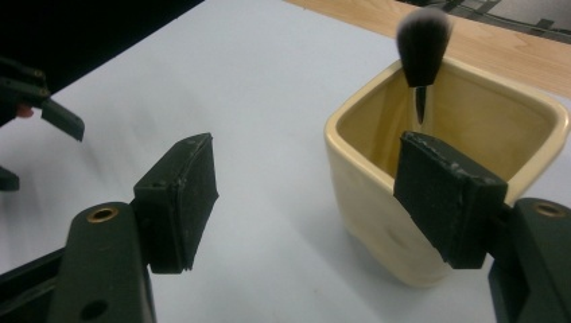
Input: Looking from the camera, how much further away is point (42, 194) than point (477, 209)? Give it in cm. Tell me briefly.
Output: Taking point (477, 209) as the reference, point (42, 194) is farther away by 26.7cm.
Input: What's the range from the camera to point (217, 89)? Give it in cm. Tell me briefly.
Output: From the viewpoint of this photo, point (217, 89) is 37.1cm away.
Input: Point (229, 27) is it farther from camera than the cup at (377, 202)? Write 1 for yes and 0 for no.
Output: 1
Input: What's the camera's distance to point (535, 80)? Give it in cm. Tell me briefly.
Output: Measured from the camera, point (535, 80) is 29.1cm away.
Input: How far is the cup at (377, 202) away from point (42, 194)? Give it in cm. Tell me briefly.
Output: From the cup at (377, 202) to point (42, 194) it is 38.4cm.
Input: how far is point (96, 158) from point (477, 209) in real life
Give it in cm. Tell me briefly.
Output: Point (96, 158) lies at a distance from point (477, 209) of about 39.2cm.
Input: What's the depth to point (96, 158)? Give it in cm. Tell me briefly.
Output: Point (96, 158) has a depth from the camera of 35.1cm.
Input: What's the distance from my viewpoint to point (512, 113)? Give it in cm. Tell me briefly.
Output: Point (512, 113) sits 14.0cm from the camera.
